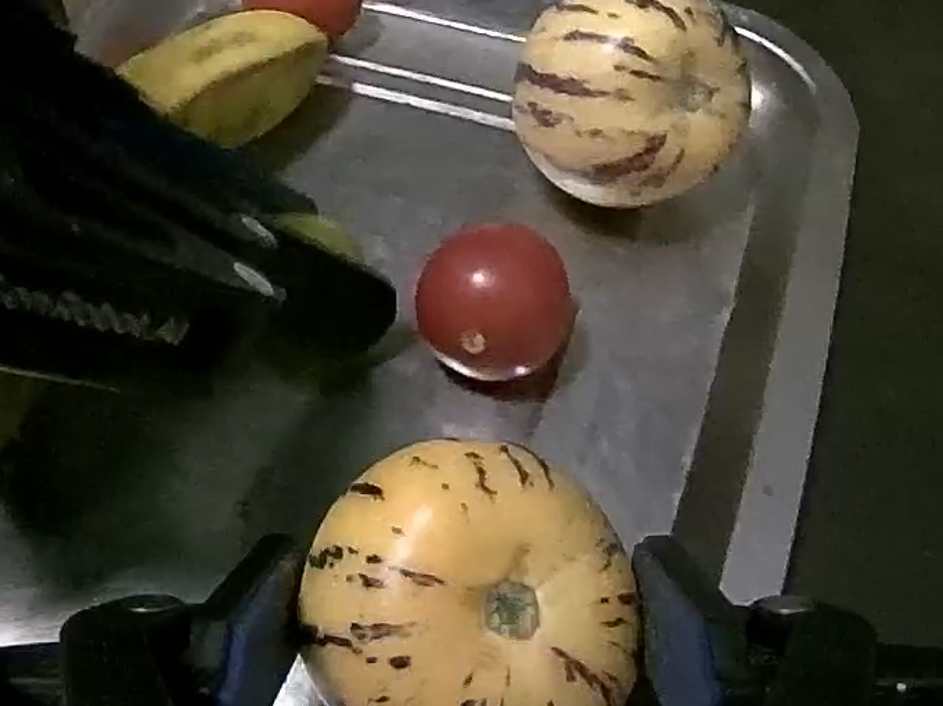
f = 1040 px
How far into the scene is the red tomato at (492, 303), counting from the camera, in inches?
7.6 inches.

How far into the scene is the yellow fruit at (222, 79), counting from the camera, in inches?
8.8 inches.

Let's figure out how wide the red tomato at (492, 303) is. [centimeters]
3.0 centimeters.

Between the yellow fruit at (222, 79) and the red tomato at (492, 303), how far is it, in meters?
0.083 meters.

